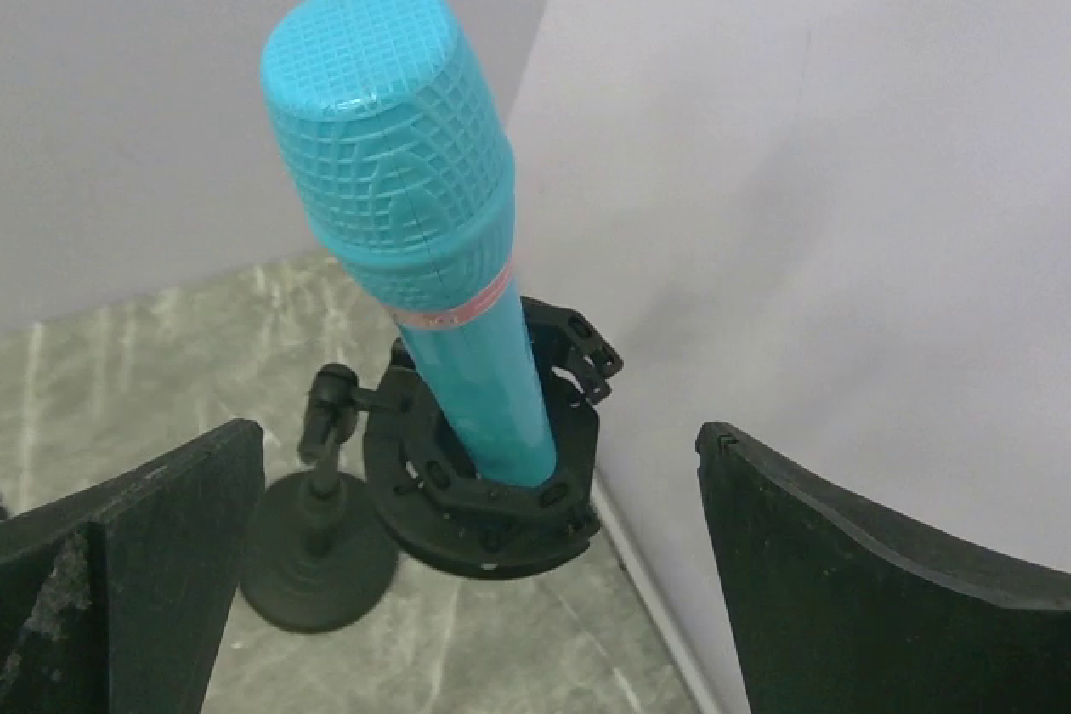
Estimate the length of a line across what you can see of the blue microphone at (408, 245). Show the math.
Actual span ≈ 3.7 cm
Edges: (345, 270), (514, 206)
Span in the image = sqrt((514 - 345)^2 + (270 - 206)^2) = 181 px
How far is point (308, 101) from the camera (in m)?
0.12
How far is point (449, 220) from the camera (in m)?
0.14
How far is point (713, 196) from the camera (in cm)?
40.5
